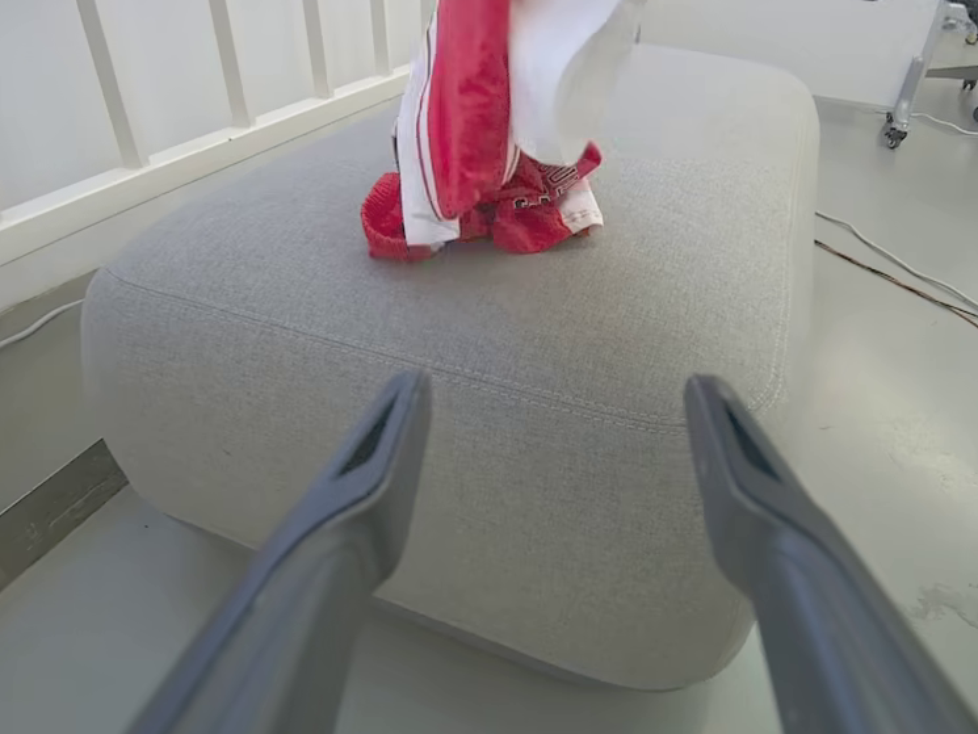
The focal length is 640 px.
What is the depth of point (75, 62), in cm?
88.3
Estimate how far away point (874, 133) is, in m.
2.273
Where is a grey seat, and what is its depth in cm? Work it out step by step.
Pixel: (252, 328)
Opposite edges: (116, 260), (792, 396)
Span in the image = √((792 − 116)² + (396 − 260)²) = 690 px
True span ≈ 47.9 cm
Depth = focal length × true span ÷ span in the image = 640 × 47.9 ÷ 690 = 44.4 cm
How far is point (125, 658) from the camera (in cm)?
53.6
